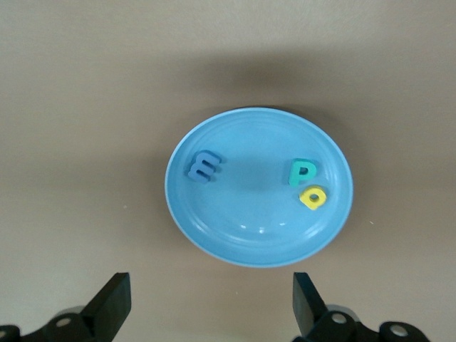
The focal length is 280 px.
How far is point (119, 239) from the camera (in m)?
0.379
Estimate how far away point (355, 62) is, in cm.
24.6
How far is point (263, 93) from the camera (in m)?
0.268
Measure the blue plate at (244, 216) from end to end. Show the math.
Real size ≈ 19.5 cm
Edge pixels: (165, 187), (352, 187)
Size in pixels = 352 - 165 = 187 px
